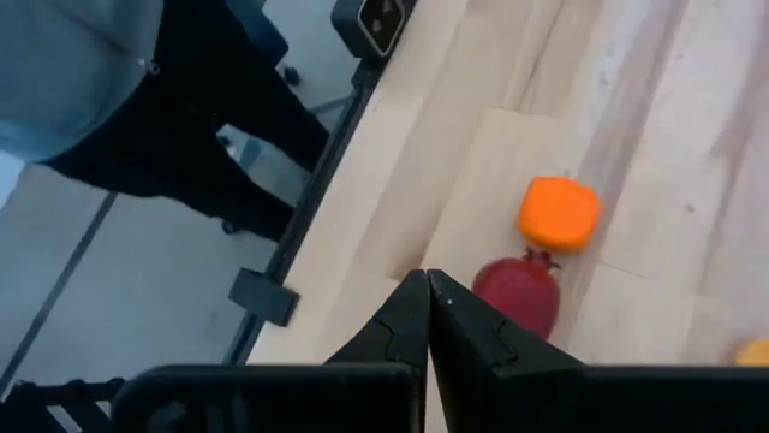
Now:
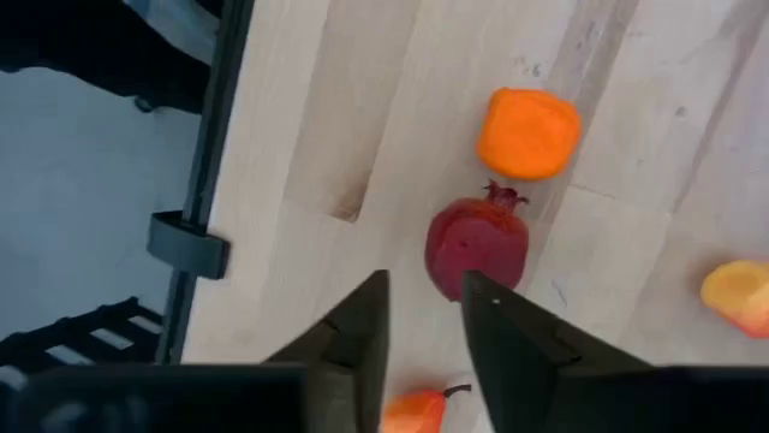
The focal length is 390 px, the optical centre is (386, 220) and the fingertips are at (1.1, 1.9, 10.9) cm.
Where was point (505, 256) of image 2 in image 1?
[537, 300]
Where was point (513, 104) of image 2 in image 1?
[547, 186]
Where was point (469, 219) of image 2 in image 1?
[507, 269]
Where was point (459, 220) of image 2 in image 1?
[500, 270]
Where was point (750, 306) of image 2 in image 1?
out of view
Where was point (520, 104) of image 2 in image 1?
[553, 187]
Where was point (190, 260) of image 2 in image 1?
[263, 304]
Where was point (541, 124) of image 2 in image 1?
[570, 201]
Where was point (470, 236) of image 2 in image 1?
[508, 279]
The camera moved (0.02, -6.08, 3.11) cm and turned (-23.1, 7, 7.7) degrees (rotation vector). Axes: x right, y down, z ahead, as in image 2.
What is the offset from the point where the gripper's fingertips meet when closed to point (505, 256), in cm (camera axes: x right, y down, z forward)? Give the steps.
Match in image 1: (537, 300)
Lens distortion: small
With the camera's turn undone = (537, 300) rotated by (23.1, -7, -7.7) degrees = (484, 123)
Parallax in y = 123 - 256 = -133 px
Pixels from centre = 123 - 220 = -97 px
Depth = (focal length * move down - pixels from centre * move ahead) / parallax = (390 * (-6.08) - (-97) * 3.11) / (-133) = (-2371.2 - (-301.67)) / (-133) = -2069.53 / (-133) = 15.6 cm
Right of the camera = (x - centre x) * depth / focal length = (505 - 386) * 15.6 / 390 = 4.8 cm
Down from the camera = (y - centre y) * depth / focal length = (256 - 220) * 15.6 / 390 = 1.4 cm
From the fingertips = (right, down, depth) - fingertips = (4.8, 1.4, 15.6) - (1.1, 1.9, 10.9) = (3.7, -0.5, 4.7) cm
Between the fingers? no
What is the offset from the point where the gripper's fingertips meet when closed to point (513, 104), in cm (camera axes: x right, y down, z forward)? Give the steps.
Match in image 1: (547, 186)
Lens distortion: small
With the camera's turn undone = (547, 186) rotated by (23.1, -7, -7.7) degrees = (493, -4)
Parallax in y = -4 - 104 = -108 px
Pixels from centre = -4 - 220 = -224 px
Depth = (focal length * move down - pixels from centre * move ahead) / parallax = (390 * (-6.08) - (-224) * 3.11) / (-108) = (-2371.2 - (-696.64)) / (-108) = -1674.56 / (-108) = 15.5 cm
Right of the camera = (x - centre x) * depth / focal length = (513 - 386) * 15.5 / 390 = 5.0 cm
Down from the camera = (y - centre y) * depth / focal length = (104 - 220) * 15.5 / 390 = -4.6 cm
From the fingertips = (right, down, depth) - fingertips = (5.0, -4.6, 15.5) - (1.1, 1.9, 10.9) = (3.9, -6.5, 4.6) cm
Between the fingers? no
